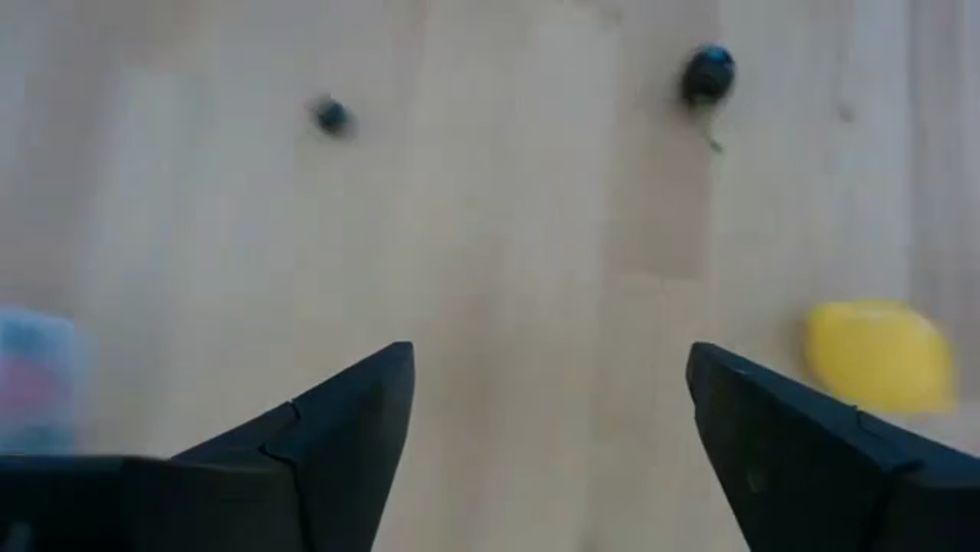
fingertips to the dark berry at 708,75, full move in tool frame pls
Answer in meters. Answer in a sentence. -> It's 0.083 meters to the right, 0.066 meters up and 0.139 meters forward in the gripper's frame.
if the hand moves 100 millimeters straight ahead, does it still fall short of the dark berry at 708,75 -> yes
